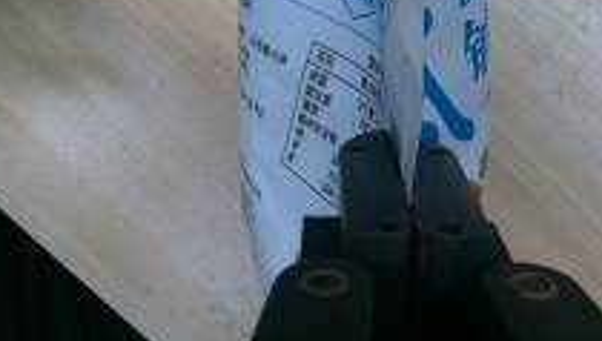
1. the point at (18,310) vs the point at (511,213), which is further away
(1) the point at (18,310) (2) the point at (511,213)
1
2. I need to know: is the point at (299,38) nearer the camera than the point at (213,55) is?
(1) Yes (2) No
1
3. what is distance of the point at (428,95) to the camera
(1) 4.1 cm (2) 12.7 cm (3) 7.2 cm (4) 2.4 cm
2
